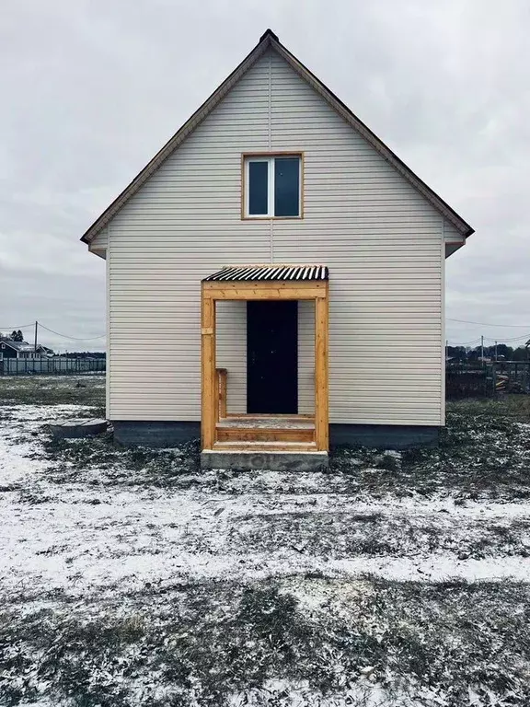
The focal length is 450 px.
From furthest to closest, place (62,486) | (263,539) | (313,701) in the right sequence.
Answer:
(62,486), (263,539), (313,701)

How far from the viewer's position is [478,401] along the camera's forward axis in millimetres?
16781

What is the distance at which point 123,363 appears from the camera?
8.84 meters

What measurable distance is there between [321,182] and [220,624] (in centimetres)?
760

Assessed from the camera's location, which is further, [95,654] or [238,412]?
[238,412]

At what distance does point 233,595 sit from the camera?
3.48 metres

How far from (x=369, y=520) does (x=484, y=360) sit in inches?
1003

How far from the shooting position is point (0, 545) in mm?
4383

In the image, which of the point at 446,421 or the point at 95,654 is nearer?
the point at 95,654

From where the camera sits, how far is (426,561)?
4.03 metres

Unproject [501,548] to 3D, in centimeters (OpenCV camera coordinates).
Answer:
(227, 187, 428)

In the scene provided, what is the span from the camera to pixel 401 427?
333 inches

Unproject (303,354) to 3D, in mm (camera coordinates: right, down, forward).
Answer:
(747, 27, 8719)

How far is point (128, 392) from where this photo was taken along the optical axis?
348 inches

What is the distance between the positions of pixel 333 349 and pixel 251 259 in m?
2.36

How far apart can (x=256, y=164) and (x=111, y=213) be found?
2.97 meters

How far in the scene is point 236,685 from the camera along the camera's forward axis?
2543 millimetres

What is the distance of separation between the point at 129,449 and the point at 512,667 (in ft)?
23.5

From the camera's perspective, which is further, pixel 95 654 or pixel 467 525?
pixel 467 525

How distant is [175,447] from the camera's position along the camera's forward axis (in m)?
8.59

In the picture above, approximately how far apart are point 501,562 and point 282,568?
1.99 metres

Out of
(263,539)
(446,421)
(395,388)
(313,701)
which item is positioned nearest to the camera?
(313,701)

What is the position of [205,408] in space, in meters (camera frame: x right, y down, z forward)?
(-0.95, 0.87, 7.11)
